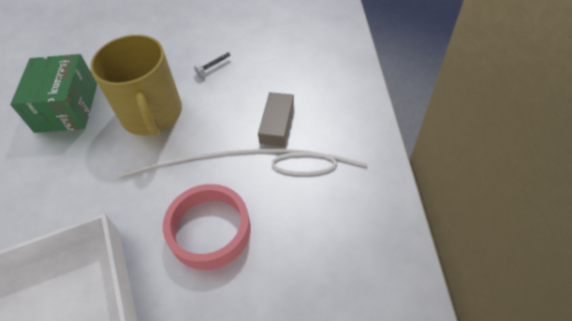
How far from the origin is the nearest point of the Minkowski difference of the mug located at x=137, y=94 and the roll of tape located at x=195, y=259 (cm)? 8.6 centimetres
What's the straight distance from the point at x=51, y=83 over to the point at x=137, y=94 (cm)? 14.0 centimetres
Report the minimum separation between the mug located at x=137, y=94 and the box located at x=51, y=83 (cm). 4.2 centimetres
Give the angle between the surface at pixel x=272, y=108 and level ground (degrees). 0°
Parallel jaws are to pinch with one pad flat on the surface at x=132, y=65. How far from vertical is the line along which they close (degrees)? 90°
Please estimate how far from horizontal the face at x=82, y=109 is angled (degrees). 90°
